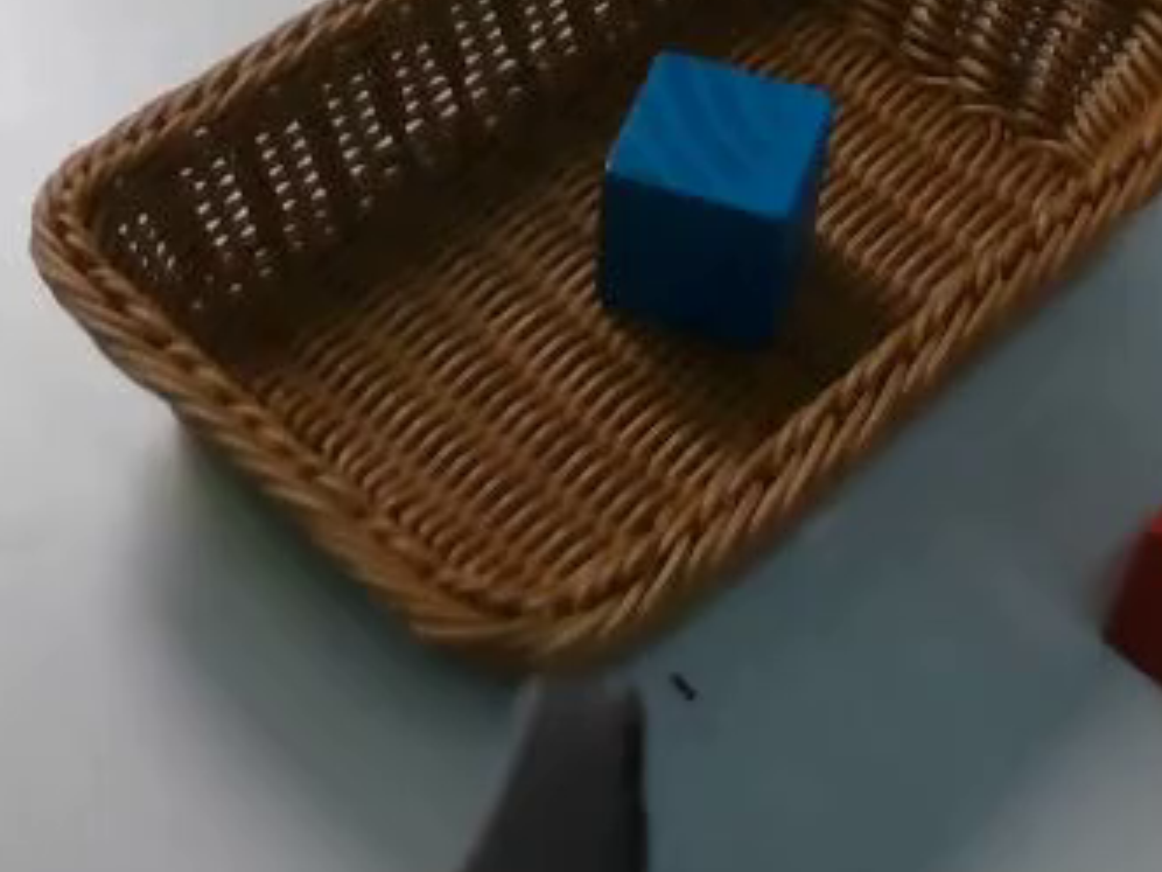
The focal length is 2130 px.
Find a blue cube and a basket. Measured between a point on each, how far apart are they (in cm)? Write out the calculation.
Blue cube: at (719, 152), depth ≈ 54.6 cm
Basket: at (330, 246), depth ≈ 59.0 cm
Offset across the image ≈ 10.7 cm
Depth offset = 59.0 - 54.6 = 4.4 cm
Total distance = sqrt(offset across the image^2 + depth offset^2) = sqrt(10.7^2 + 4.4^2) = 11.6 cm
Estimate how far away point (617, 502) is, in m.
0.536
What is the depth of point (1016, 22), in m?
0.622
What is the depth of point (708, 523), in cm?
46.6
